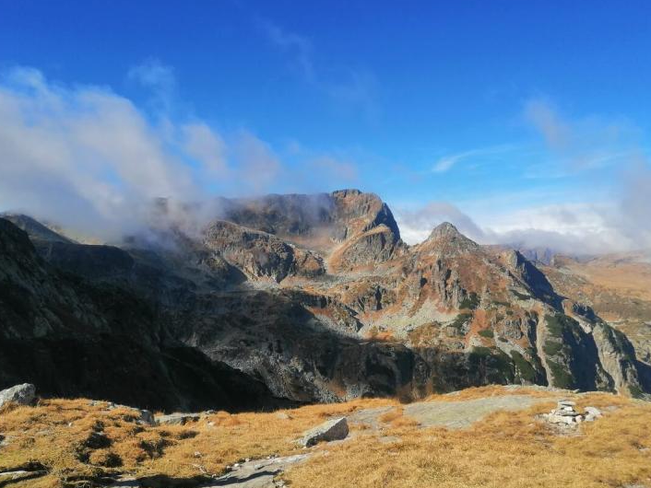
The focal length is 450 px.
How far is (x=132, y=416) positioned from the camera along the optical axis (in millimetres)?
27430

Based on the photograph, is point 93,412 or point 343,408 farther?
point 343,408

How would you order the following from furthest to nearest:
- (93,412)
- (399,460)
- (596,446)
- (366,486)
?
(93,412) → (596,446) → (399,460) → (366,486)

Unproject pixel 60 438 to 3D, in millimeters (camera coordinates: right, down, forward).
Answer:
(-10823, 8082, 18697)

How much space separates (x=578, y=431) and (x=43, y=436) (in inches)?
1059

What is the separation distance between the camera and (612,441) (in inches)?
842

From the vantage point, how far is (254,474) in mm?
17466

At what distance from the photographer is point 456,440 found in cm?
2132

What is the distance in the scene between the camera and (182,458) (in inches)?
767

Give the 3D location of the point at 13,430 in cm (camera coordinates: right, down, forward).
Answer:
(-1306, 794, 1929)

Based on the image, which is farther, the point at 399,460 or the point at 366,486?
the point at 399,460

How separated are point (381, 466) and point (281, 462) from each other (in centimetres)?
523

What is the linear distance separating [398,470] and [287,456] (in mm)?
7123

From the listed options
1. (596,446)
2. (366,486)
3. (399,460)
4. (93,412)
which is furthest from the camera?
(93,412)

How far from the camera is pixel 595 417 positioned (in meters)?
26.5

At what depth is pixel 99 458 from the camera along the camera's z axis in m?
17.2

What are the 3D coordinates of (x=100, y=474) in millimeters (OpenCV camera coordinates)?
(-7749, 8081, 15684)

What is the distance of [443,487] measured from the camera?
557 inches

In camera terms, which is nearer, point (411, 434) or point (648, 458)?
point (648, 458)

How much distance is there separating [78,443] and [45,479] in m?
5.01

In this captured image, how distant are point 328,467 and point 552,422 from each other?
16.8m

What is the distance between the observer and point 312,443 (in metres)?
23.0

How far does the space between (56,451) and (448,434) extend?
18383 mm
